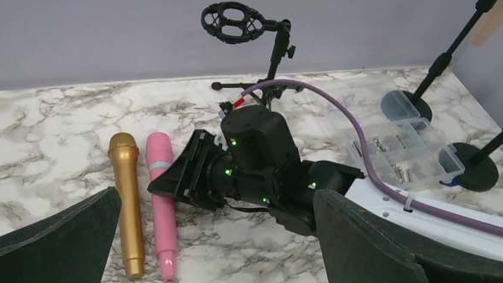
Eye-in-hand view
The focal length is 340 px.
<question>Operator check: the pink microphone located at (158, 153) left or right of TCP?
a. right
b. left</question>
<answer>b.</answer>
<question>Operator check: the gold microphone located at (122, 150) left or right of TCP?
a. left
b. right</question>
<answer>a.</answer>
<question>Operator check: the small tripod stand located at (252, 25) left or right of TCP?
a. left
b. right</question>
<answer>b.</answer>
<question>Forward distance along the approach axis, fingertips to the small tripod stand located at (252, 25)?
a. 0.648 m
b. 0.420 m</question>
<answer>b.</answer>
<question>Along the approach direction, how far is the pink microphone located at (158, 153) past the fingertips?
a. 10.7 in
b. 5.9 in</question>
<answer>a.</answer>
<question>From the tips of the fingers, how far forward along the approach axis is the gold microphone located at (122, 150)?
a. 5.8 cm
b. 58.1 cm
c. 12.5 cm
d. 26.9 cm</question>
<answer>d.</answer>
